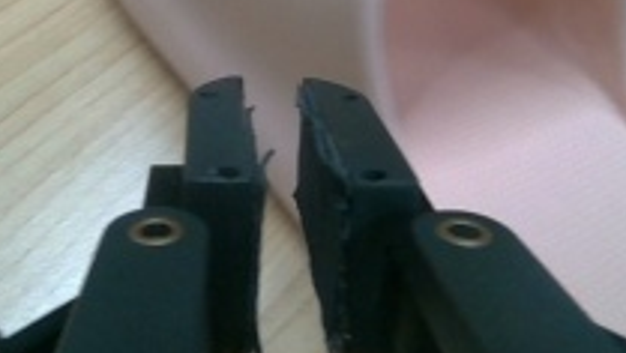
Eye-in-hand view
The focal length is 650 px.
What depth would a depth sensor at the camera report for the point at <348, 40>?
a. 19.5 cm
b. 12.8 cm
b
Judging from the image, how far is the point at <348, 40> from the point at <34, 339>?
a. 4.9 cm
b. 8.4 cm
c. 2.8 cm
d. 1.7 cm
b
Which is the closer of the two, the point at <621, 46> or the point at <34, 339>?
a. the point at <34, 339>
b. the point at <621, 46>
a
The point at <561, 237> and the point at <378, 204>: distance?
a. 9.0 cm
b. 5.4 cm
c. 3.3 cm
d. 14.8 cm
a
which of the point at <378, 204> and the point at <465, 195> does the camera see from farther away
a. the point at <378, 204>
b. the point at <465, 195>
b
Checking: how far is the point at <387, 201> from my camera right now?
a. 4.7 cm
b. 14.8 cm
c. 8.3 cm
c
